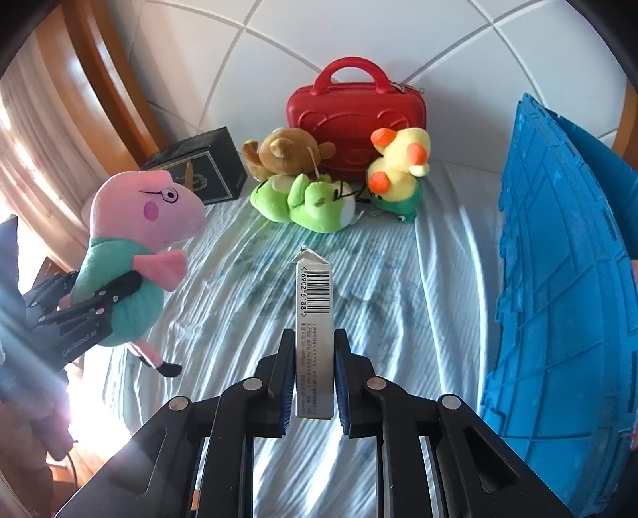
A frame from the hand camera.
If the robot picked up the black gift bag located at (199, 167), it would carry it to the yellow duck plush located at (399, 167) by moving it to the right in the frame.
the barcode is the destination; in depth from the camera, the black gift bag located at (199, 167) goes closer
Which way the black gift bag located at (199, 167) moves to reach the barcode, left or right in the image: right.
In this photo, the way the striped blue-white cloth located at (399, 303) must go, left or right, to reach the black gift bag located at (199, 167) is left.
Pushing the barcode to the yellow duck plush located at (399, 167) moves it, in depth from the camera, farther
